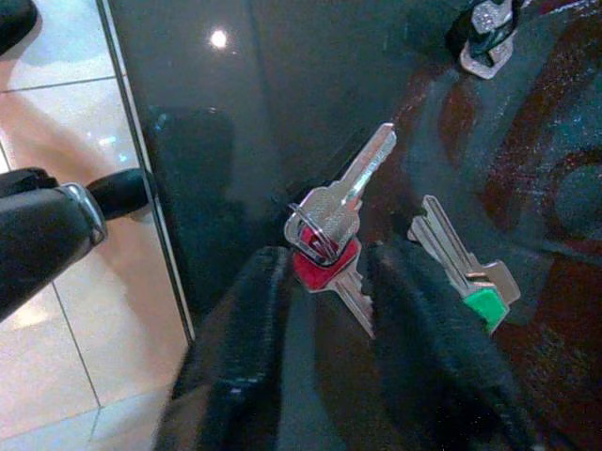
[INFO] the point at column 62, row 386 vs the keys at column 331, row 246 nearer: The keys at column 331, row 246.
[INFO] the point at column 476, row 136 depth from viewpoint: 13.6 centimeters.
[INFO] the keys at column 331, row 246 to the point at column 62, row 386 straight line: 80.8 centimeters.
